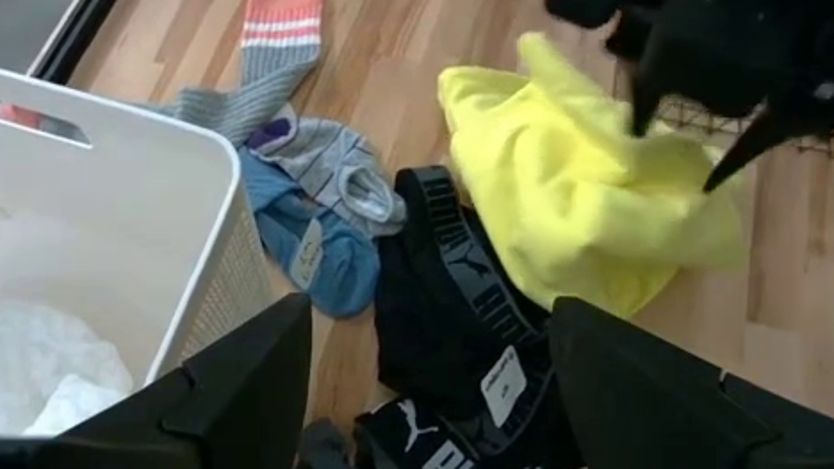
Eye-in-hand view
tcp to the yellow cloth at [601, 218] along the approach axis, how far
Give it in mm. Say it as you would aloud. Two hundred forty-four millimetres
Give me the side offset to the yellow cloth, measured from the fingertips. Give it in mm. Say it as you would aloud. One hundred twenty-eight millimetres right
